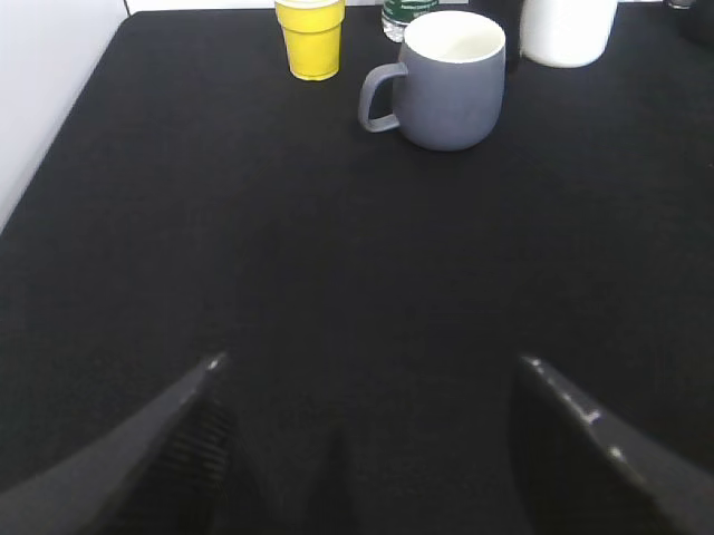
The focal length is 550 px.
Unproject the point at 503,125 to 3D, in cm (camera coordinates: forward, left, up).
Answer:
(47.0, -12.5, 10.6)

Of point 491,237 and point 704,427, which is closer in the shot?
point 704,427

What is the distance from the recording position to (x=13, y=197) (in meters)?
0.451

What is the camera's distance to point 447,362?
1.032 feet

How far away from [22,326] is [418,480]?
25.1cm

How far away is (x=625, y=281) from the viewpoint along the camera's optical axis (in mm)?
354

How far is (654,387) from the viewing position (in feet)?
0.997

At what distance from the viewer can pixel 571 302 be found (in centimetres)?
34.2

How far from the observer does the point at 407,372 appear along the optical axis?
31.1 cm

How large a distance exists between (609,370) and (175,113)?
0.395 meters

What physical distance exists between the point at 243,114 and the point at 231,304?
0.683ft

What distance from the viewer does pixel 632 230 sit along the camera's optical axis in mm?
385

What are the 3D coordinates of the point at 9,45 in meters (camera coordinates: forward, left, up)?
(0.446, 0.281, 0.165)

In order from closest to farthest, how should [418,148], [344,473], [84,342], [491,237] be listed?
[344,473], [84,342], [491,237], [418,148]

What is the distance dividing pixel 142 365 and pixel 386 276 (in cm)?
15.6

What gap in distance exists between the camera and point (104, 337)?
0.330 m

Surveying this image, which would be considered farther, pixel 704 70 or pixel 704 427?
pixel 704 70

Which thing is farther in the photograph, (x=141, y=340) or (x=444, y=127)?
(x=444, y=127)

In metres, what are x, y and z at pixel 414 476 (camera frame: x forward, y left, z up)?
(0.273, -0.028, -0.112)

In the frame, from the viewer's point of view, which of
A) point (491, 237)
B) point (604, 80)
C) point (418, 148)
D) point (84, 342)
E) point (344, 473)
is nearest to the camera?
point (344, 473)

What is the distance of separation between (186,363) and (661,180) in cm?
36.4

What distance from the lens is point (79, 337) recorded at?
330 mm

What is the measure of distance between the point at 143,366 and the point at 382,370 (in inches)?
5.38
